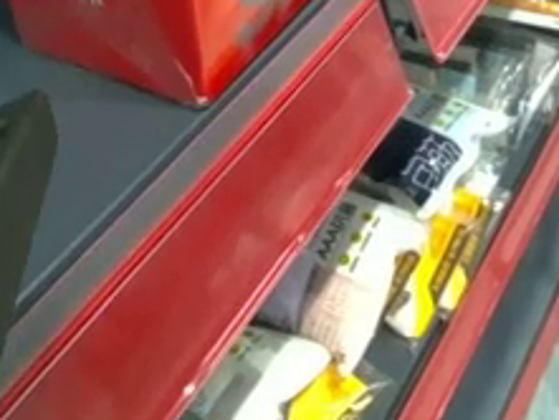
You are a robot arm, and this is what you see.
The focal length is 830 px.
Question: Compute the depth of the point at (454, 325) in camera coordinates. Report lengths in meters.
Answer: Around 0.687 m.

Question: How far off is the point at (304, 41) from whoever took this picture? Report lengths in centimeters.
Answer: Around 23.0 cm.

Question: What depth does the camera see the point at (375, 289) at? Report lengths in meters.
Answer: Around 0.639 m.

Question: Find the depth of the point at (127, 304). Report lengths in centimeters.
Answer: Around 18.7 cm.

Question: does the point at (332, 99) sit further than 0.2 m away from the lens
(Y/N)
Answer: Y.

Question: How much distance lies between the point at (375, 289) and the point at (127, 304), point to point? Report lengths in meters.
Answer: Around 0.465 m.

